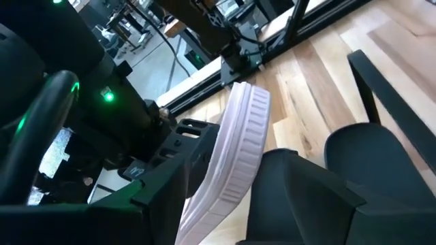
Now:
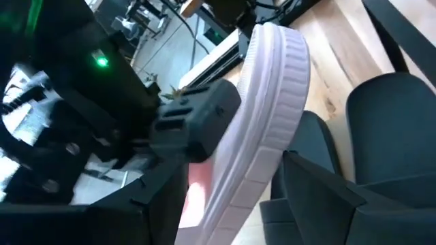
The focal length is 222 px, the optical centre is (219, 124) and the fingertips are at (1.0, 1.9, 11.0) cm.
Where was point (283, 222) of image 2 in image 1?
out of view
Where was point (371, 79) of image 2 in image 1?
[347, 126]
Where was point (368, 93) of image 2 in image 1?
[345, 139]
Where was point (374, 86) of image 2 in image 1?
[351, 133]
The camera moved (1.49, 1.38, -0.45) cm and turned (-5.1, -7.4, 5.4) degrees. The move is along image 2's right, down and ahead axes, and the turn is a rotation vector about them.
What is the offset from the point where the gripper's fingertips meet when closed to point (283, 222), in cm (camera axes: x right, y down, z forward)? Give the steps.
Same point in image 1: out of view, so can't triangulate
Depth by eye ≈ 21.8 cm
Right of the camera = (x − centre x) × depth ÷ focal length = (283 − 219) × 21.8 ÷ 222 = 6.3 cm
Down from the camera = (y − centre y) × depth ÷ focal length = (222 − 124) × 21.8 ÷ 222 = 9.6 cm
Offset = (right, down, depth) − fingertips = (6.3, 9.6, 21.8) − (1.0, 1.9, 11.0) = (5.3, 7.7, 10.8) cm
Between the fingers? no
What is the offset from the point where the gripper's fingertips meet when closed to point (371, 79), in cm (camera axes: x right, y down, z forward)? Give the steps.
Same point in image 1: (347, 126)
Lens distortion: small
Without the rotation = (347, 126) rotated by (5.1, 7.4, -5.4) degrees = (388, 91)
Parallax in x = 388 − 371 = 17 px
Pixels from centre = 388 − 219 = 169 px
Depth = (focal length × move right − pixels from centre × move ahead) ÷ parallax = (222 × 1.49 − 169 × (-0.45)) ÷ 17 = (330.78 − (-76.05)) ÷ 17 = 406.83 ÷ 17 = 23.9 cm
Right of the camera ≈ 16.6 cm
Down from the camera ≈ -5.0 cm
Offset = (right, down, depth) − fingertips = (16.6, -5.0, 23.9) − (1.0, 1.9, 11.0) = (15.6, -6.9, 12.9) cm
Between the fingers? no
